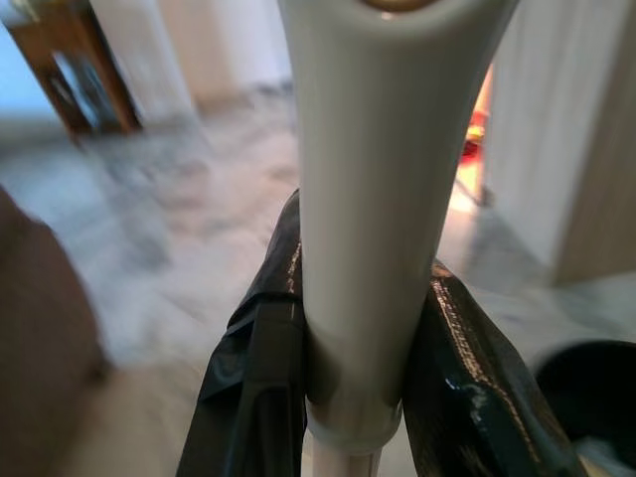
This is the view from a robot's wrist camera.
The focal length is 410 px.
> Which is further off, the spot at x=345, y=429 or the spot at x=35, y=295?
The spot at x=35, y=295.
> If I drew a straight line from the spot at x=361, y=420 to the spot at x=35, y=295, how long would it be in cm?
94 cm.
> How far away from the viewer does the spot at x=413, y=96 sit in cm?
6 cm.
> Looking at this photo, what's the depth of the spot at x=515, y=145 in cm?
102 cm.
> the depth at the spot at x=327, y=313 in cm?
7 cm.
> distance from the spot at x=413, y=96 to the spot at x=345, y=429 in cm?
7 cm.
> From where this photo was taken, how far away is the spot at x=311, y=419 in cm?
9 cm.
